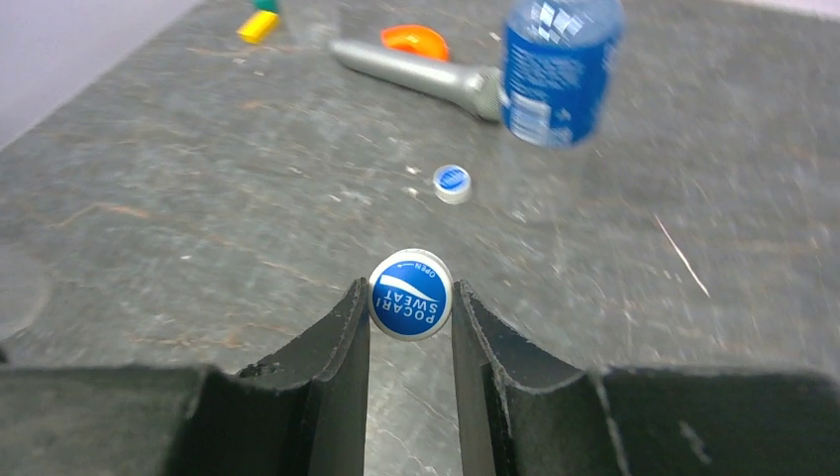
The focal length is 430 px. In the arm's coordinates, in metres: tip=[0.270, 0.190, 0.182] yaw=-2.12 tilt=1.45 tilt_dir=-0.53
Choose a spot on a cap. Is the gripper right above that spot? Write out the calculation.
Cap: at (409, 302)
Spot straight below the gripper: (413, 287)
Gap right in the image ~ 0.001 m
Gap up in the image ~ -0.011 m
Image right, in the arm's axes = (cos(yaw), sin(yaw)) = (cos(-2.12), sin(-2.12)) = (-0.522, -0.853)
Image up, in the arm's axes = (-sin(yaw), cos(yaw)) = (0.853, -0.522)
Move = gap right * image right + gap up * image up = 0.001 * (-0.522, -0.853) + (-0.011) * (0.853, -0.522) = (-0.010, 0.005) m
Target = tip + move = (0.270, 0.190) + (-0.010, 0.005) = (0.260, 0.195) m
Length of the move = sqrt((-0.010)**2 + 0.005**2) = 0.011 m
Lined up (within 0.02 m)? 0.011 < 0.02, so yes
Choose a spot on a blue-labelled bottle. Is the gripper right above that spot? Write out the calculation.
Blue-labelled bottle: at (564, 34)
Spot straight below the gripper: (413, 287)
Gap right in the image ~ 0.074 m
Gap up in the image ~ 0.130 m
Image right, in the arm's axes = (cos(yaw), sin(yaw)) = (cos(-2.12), sin(-2.12)) = (-0.522, -0.853)
Image up, in the arm's axes = (-sin(yaw), cos(yaw)) = (0.853, -0.522)
Move = gap right * image right + gap up * image up = 0.074 * (-0.522, -0.853) + 0.130 * (0.853, -0.522) = (0.072, -0.131) m
Target = tip + move = (0.270, 0.190) + (0.072, -0.131) = (0.342, 0.059) m
Length of the move = sqrt(0.072**2 + (-0.131)**2) = 0.149 m
Lined up (within 0.02 m)? 0.149 >= 0.02, so no
